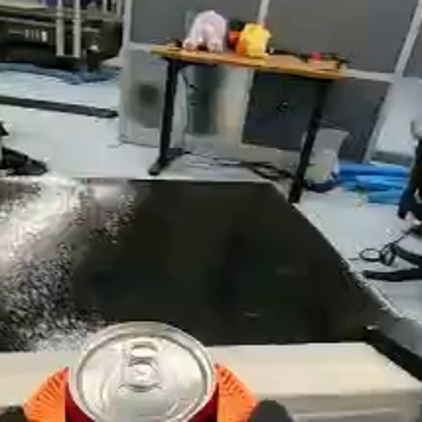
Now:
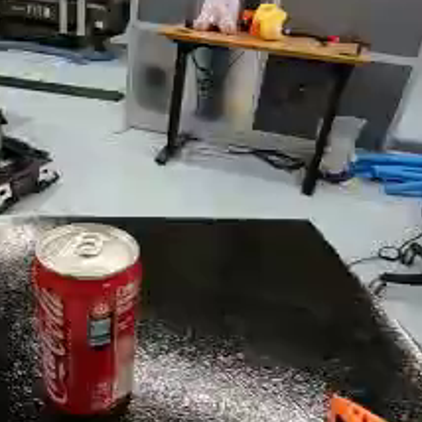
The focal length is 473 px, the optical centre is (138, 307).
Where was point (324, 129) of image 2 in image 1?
[308, 141]
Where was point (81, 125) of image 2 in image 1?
[77, 139]
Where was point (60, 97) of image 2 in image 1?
[56, 114]
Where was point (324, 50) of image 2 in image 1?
[306, 66]
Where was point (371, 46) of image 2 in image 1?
[350, 63]
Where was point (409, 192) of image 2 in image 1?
[390, 199]
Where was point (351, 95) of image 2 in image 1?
[333, 109]
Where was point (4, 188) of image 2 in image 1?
hidden
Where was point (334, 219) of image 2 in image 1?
[318, 225]
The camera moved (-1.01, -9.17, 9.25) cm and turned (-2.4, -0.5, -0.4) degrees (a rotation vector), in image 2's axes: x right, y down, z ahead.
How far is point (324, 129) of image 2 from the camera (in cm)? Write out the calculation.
In image 1: (308, 141)
Lens distortion: small
With the camera's turn undone = (308, 141) rotated by (2.4, 0.5, 0.4) degrees = (317, 119)
Disparity in y = 119 - 129 = -10 px
Pixels from centre = 119 - 307 = -188 px
Depth = (focal length × move down - pixels from centre × move ahead) / disparity = (473 × (-9.17) - (-188) × 9.25) / (-10) = (-4337.41 - (-1739)) / (-10) = -2598.41 / (-10) = 259.8 cm
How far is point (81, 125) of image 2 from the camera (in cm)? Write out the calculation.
In image 1: (77, 139)
Lens distortion: small
With the camera's turn undone = (77, 139) rotated by (2.4, 0.5, 0.4) degrees = (82, 116)
Disparity in y = 116 - 125 = -9 px, too small to triangulate
Depth by eye ≈ 331.4 cm
